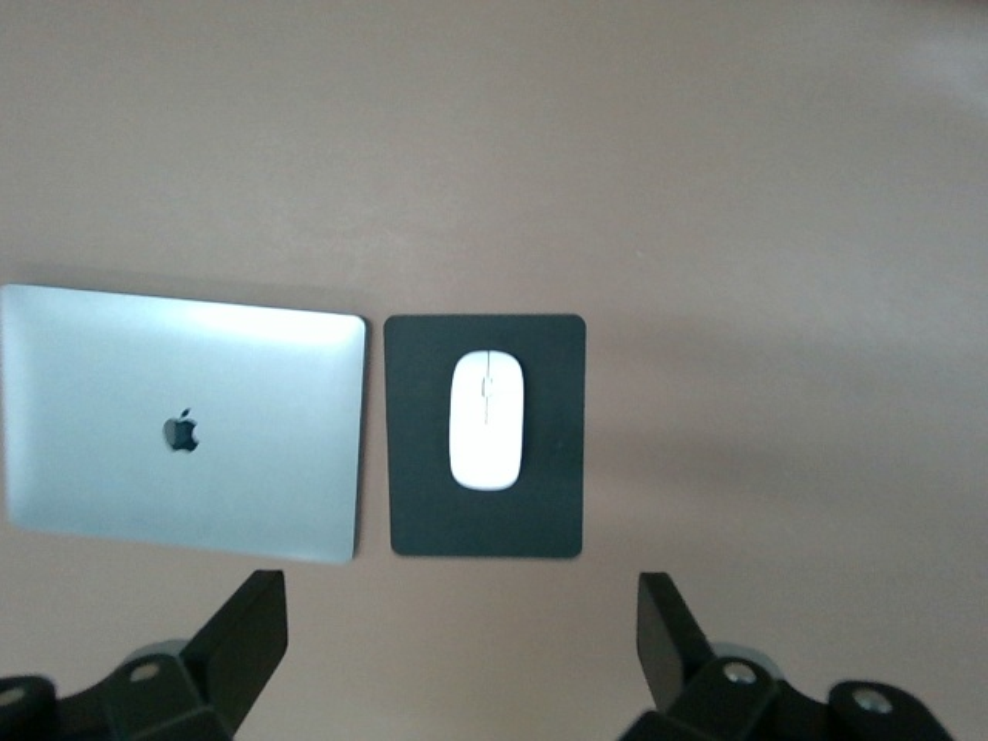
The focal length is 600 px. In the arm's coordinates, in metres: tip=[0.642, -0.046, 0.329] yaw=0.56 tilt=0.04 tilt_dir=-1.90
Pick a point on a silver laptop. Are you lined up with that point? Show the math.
Silver laptop: pixel (170, 420)
Going straight down, the gripper lands at: (497, 411)
Error right in the picture ~ -0.273 m
Error up in the picture ~ -0.006 m
Picture right, in the arm's axes = (cos(yaw), sin(yaw)) = (cos(0.56), sin(0.56)) = (0.847, 0.531)
Picture up, in the arm's axes = (-sin(yaw), cos(yaw)) = (-0.531, 0.847)
Move = error right * picture right + error up * picture up = -0.273 * (0.847, 0.531) + (-0.006) * (-0.531, 0.847) = (-0.228, -0.150) m
Target = tip + move = (0.642, -0.046) + (-0.228, -0.150) = (0.414, -0.196) m
Distance to move = sqrt((-0.228)**2 + (-0.150)**2) = 0.273 m
Lined up (within 0.02 m)? 0.273 >= 0.02, so no
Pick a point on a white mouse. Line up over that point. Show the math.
White mouse: pixel (488, 382)
Going straight down, the gripper lands at: (497, 411)
Error right in the picture ~ -0.008 m
Error up in the picture ~ 0.024 m
Picture right, in the arm's axes = (cos(yaw), sin(yaw)) = (cos(0.56), sin(0.56)) = (0.847, 0.531)
Picture up, in the arm's axes = (-sin(yaw), cos(yaw)) = (-0.531, 0.847)
Move = error right * picture right + error up * picture up = -0.008 * (0.847, 0.531) + 0.024 * (-0.531, 0.847) = (-0.020, 0.016) m
Target = tip + move = (0.642, -0.046) + (-0.020, 0.016) = (0.622, -0.030) m
Distance to move = sqrt((-0.020)**2 + 0.016**2) = 0.026 m
Already lined up (within 0.02 m)? 0.026 >= 0.02, so no
